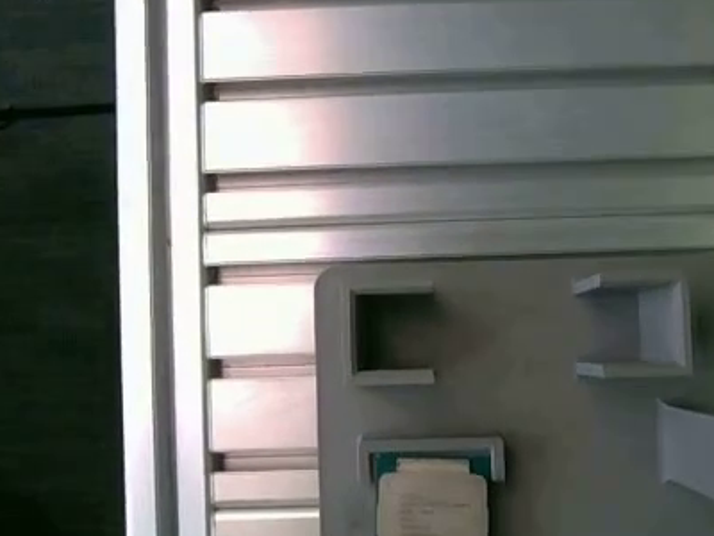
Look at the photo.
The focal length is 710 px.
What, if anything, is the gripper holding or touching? Nothing visible; no gripper is in view.
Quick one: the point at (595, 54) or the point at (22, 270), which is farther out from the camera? the point at (22, 270)
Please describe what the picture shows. The picture shows a grey plate with raised brackets resting on a grooved silver metal surface, with a dark area along the left side.
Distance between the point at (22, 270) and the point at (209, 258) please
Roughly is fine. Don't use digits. one hundred centimetres
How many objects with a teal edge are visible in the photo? There is one object with a teal edge.
